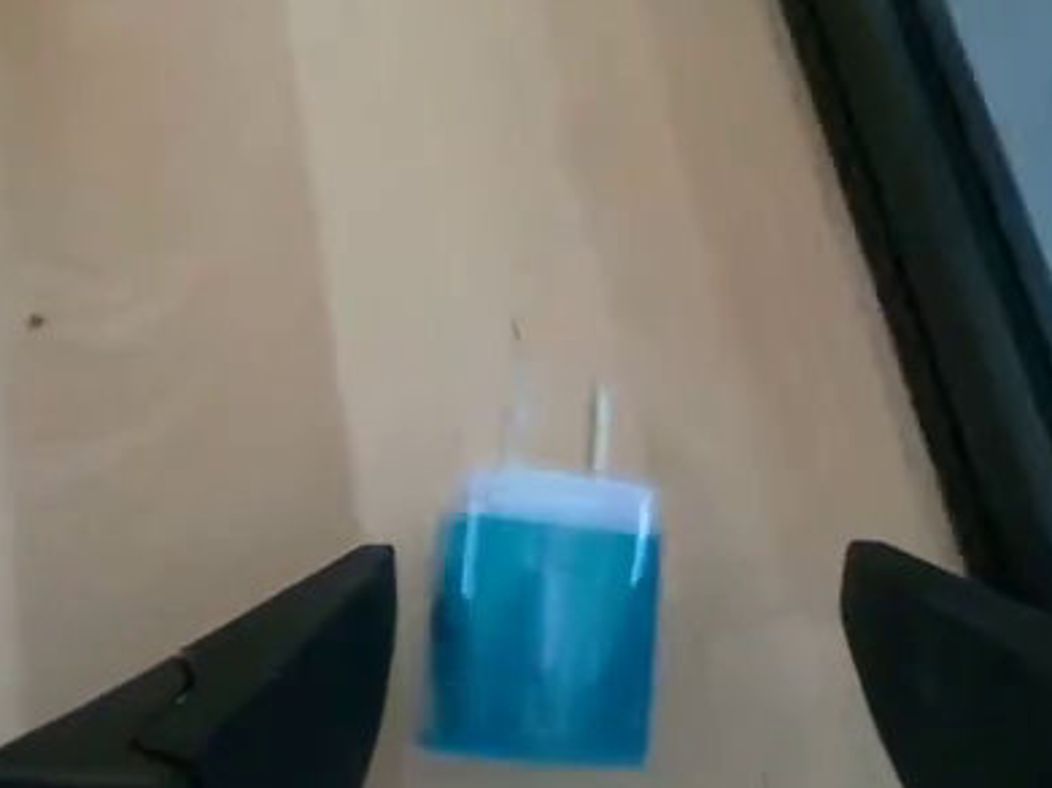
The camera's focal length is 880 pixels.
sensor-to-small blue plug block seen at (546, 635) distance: 10 cm
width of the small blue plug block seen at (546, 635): 3 cm
